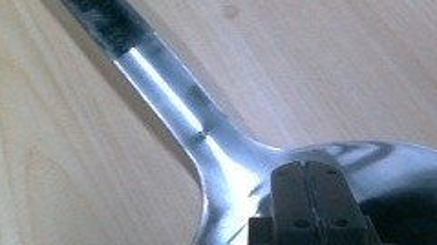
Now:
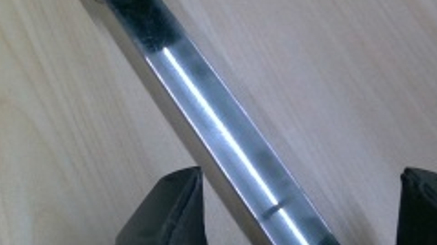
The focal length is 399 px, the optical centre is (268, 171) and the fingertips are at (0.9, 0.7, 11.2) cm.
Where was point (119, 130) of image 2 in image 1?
[162, 176]
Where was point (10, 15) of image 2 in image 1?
[34, 59]
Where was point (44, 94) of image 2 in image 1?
[77, 141]
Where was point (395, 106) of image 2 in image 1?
out of view
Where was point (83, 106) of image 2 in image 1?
[120, 152]
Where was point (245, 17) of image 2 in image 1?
[287, 42]
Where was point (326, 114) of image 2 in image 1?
[389, 139]
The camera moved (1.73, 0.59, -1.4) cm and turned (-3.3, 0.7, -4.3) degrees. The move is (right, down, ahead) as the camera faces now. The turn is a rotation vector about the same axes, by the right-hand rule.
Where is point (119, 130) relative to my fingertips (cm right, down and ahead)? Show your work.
Same point in image 1: (162, 176)
Lens distortion: small
With the camera's turn undone = (162, 176) rotated by (3.3, -0.7, 4.3) degrees = (157, 145)
Shift in x = 157 - 119 = 38 px
Pixels from centre = 157 - 268 = -111 px
Depth = (focal length × move right - pixels from centre × move ahead) / shift = (399 × 1.73 - (-111) × (-1.4)) / 38 = (690.27 - 155.4) / 38 = 534.87 / 38 = 14.1 cm
Right of the camera = (x - centre x) × depth / focal length = (119 - 268) × 14.1 / 399 = -5.3 cm
Down from the camera = (y - centre y) × depth / focal length = (130 - 171) × 14.1 / 399 = -1.4 cm
Offset = (right, down, depth) - fingertips = (-5.3, -1.4, 14.1) - (0.9, 0.7, 11.2) = (-6.2, -2.1, 2.9) cm
Between the fingers? no
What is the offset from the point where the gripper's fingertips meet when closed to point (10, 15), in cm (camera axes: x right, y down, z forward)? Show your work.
Same point in image 1: (34, 59)
Lens distortion: small
With the camera's turn undone = (34, 59) rotated by (3.3, -0.7, 4.3) degrees = (33, 15)
Shift in x = 33 - 10 = 23 px
Pixels from centre = 33 - 268 = -235 px
Depth = (focal length × move right - pixels from centre × move ahead) / shift = (399 × 1.73 - (-235) × (-1.4)) / 23 = (690.27 - 329) / 23 = 361.27 / 23 = 15.7 cm
Right of the camera ≈ -10.3 cm
Down from the camera ≈ -6.2 cm
Offset = (right, down, depth) - fingertips = (-10.3, -6.2, 15.7) - (0.9, 0.7, 11.2) = (-11.2, -6.9, 4.5) cm
Between the fingers? no
